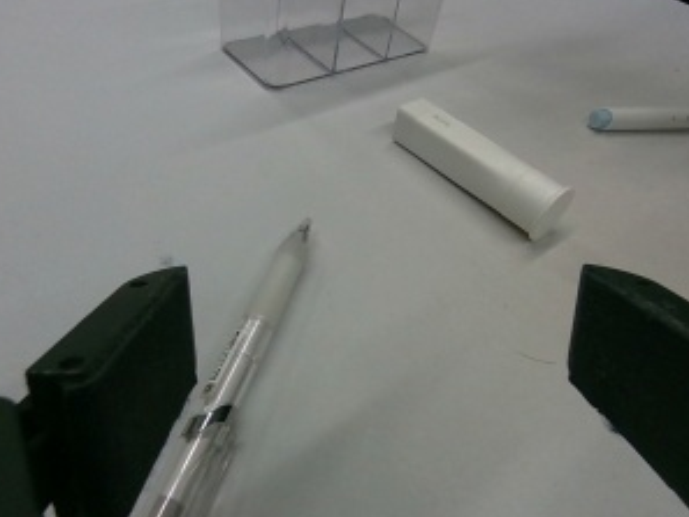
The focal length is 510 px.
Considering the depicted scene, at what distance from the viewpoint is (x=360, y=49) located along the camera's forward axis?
0.294m

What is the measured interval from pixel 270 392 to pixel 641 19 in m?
0.471

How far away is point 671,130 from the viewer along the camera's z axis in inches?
12.24

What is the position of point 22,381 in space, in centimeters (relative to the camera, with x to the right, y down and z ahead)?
(-9.6, 3.7, 14.9)

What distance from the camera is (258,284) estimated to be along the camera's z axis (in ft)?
0.612

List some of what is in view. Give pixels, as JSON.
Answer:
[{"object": "clear pen", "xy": [247, 332]}]

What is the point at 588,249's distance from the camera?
22.5 cm

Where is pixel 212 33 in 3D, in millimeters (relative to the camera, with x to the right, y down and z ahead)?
(-83, -141, 313)

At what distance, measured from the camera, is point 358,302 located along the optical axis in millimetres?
187

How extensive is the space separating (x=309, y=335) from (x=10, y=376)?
0.092 metres

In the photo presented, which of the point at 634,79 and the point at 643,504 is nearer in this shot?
the point at 643,504

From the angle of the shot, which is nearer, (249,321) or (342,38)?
(249,321)

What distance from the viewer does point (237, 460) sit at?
0.143 meters

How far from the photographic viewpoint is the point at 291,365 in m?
0.166

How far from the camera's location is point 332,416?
0.512 ft

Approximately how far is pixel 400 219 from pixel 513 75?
17.5cm

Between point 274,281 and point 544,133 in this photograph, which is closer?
point 274,281

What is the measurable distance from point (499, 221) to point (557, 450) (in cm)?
10.6
